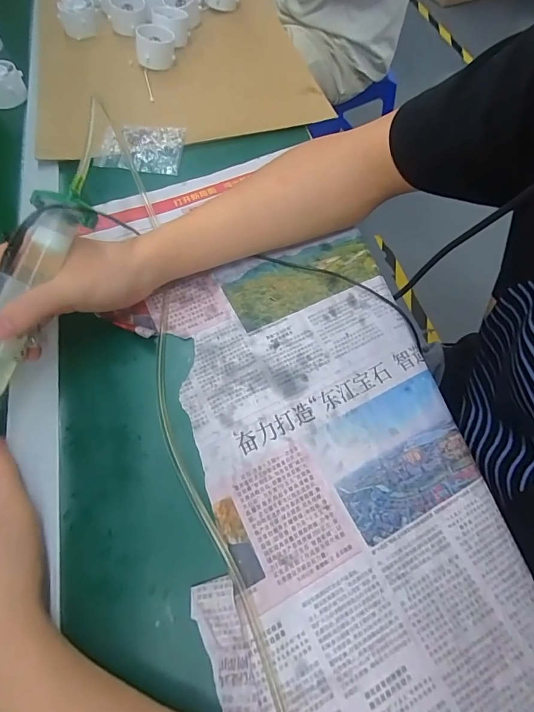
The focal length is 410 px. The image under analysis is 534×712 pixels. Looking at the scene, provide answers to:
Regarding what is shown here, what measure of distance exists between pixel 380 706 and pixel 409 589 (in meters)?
0.062

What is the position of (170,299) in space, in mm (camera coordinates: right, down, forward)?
(-89, -55, 370)

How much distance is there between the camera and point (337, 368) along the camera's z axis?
35.1 centimetres

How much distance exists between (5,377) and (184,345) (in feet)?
0.441

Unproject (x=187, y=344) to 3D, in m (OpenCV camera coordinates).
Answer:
(-0.069, -0.013, 0.353)

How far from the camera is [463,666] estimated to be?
0.278 metres

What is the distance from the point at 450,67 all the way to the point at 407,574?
234.4cm

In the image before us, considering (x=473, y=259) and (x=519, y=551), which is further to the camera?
(x=473, y=259)

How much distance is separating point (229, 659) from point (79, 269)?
0.871 ft

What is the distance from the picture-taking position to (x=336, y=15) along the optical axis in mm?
809

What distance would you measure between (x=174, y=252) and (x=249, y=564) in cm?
23.6

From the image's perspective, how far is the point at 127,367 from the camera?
33.9 cm

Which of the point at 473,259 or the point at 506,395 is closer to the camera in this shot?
the point at 506,395

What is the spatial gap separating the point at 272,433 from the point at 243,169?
0.984ft

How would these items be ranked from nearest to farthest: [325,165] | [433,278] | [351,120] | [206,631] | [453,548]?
1. [206,631]
2. [453,548]
3. [325,165]
4. [351,120]
5. [433,278]

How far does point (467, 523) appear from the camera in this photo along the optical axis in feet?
1.008

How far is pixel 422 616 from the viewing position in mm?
286

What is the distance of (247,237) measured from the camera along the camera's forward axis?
353 mm

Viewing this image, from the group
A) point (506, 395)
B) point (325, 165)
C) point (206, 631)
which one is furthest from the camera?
point (506, 395)

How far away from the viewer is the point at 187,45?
53.0 centimetres

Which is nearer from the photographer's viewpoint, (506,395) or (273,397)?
(273,397)

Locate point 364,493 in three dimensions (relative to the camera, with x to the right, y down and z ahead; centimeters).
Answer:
(7.0, 9.5, 31.4)

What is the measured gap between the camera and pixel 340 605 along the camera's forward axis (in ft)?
0.941
